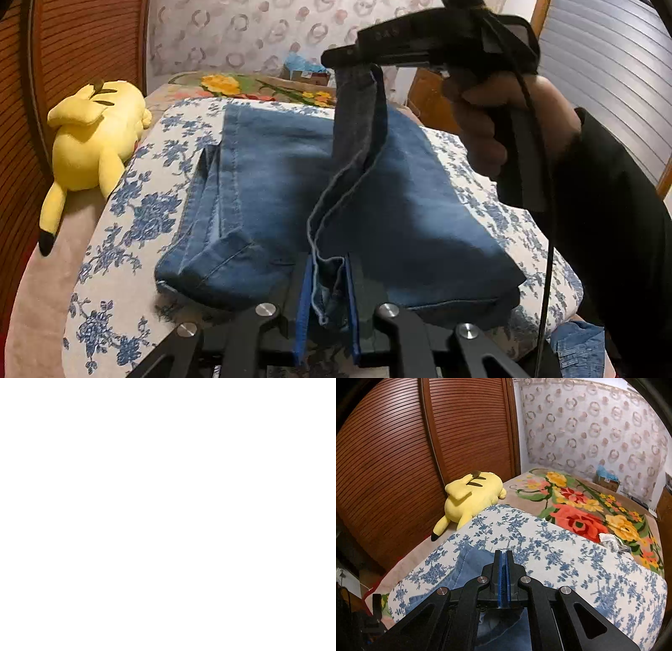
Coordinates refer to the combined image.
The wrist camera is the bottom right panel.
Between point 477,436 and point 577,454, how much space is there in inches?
56.30

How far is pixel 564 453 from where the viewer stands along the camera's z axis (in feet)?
5.075

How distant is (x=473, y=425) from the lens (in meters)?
0.684

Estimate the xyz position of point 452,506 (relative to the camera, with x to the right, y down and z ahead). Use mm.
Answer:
(-229, -70, 571)

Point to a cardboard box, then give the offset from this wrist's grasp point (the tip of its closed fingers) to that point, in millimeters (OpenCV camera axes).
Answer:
(607, 483), offset (1255, -501, 1023)

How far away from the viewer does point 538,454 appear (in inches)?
72.05

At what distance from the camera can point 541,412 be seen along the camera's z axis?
1313mm

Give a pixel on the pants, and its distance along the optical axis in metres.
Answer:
(470, 565), 0.195 metres

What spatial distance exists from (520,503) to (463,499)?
355mm

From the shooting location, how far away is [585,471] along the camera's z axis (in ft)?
4.913

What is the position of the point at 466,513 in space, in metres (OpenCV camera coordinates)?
(-0.157, -0.040, 0.566)

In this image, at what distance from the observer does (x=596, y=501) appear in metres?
0.814

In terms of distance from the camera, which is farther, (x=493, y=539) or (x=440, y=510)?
(x=440, y=510)

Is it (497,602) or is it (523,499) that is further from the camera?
(523,499)

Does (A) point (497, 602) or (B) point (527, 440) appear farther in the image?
(B) point (527, 440)

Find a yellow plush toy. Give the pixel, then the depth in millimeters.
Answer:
(473, 495), 619 millimeters

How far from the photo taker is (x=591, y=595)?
172 millimetres

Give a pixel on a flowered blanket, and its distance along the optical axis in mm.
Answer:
(588, 512), 729 mm

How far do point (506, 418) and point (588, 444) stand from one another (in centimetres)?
116.7

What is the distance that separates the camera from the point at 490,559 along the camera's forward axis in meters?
0.190

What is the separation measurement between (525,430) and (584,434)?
92.7cm
